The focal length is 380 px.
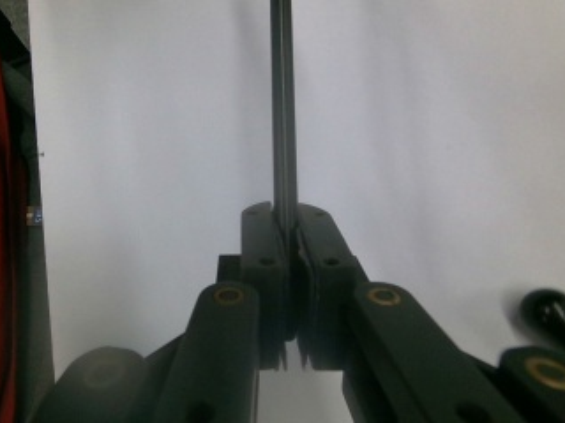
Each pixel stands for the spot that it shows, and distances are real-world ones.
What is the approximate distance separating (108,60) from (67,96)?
2.7 cm

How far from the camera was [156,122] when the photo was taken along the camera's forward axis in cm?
17.7

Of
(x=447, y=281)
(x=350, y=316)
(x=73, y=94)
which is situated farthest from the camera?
(x=73, y=94)

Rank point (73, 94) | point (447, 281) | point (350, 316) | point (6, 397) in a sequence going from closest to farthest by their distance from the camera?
point (350, 316) → point (447, 281) → point (73, 94) → point (6, 397)

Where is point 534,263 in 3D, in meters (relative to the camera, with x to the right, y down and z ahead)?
(0.093, 0.019, 0.150)

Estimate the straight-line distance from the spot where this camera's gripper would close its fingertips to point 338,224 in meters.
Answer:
0.053

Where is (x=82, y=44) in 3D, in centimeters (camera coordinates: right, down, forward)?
(-10.5, -8.7, 19.0)

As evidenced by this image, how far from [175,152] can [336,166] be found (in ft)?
0.238

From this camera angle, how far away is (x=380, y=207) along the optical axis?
6.29 inches

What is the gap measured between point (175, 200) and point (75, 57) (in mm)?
99

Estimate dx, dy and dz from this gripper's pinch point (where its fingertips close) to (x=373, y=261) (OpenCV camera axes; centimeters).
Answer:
(3.7, 1.2, 4.2)

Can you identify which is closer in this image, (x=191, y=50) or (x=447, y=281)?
(x=447, y=281)

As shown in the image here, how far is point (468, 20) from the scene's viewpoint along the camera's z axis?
0.576ft

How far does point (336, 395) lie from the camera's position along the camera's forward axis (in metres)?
0.145

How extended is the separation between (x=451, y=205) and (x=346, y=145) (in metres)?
0.048

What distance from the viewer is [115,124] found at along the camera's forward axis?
7.02 inches

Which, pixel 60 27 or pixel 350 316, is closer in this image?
pixel 350 316

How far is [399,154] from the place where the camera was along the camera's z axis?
0.164 meters

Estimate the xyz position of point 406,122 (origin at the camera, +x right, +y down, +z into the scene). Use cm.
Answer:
(5.2, -3.8, 16.7)

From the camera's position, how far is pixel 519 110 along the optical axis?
0.164 m

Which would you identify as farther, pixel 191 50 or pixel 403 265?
pixel 191 50

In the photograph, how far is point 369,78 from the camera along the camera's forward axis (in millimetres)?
173

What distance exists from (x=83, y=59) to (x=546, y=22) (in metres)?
0.214

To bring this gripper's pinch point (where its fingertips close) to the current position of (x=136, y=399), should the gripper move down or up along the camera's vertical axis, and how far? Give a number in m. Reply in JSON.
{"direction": "down", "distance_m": 0.017}

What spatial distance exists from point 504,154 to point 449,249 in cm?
4.5

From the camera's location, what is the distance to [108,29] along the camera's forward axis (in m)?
0.192

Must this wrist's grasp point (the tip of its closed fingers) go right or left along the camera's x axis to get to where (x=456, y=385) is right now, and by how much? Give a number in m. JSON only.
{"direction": "right", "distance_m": 0.024}
